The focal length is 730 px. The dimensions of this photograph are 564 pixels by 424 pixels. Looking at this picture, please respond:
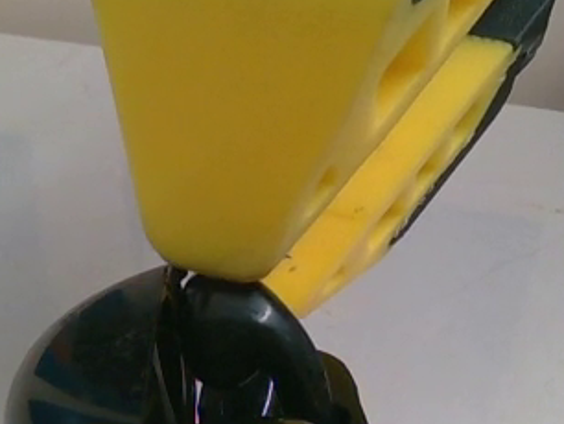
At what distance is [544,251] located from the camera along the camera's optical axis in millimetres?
365

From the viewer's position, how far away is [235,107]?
0.075m

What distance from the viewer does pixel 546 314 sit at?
314 millimetres

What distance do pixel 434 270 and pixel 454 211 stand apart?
68 millimetres

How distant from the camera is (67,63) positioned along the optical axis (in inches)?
23.34

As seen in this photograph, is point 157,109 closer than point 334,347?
Yes

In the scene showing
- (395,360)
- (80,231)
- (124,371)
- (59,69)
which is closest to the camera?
(124,371)

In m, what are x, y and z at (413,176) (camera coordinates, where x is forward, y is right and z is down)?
(0.116, 0.021, -0.005)

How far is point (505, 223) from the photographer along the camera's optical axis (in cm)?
39.0

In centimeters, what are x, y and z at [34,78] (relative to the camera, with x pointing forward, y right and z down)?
(55.6, -18.5, -9.8)

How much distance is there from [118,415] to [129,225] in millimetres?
310

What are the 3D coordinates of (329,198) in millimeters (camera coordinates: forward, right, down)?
(82, 5, -1)

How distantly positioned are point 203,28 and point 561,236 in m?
0.346

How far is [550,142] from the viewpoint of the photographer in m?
0.500

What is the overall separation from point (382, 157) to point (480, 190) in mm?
326

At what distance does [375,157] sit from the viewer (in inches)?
4.47

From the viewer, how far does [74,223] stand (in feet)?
1.193

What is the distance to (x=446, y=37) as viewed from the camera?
8.4cm

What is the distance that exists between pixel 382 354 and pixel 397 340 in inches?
0.49

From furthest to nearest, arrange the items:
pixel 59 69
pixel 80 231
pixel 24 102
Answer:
1. pixel 59 69
2. pixel 24 102
3. pixel 80 231

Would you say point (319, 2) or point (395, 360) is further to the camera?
point (395, 360)

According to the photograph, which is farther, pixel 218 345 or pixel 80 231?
pixel 80 231
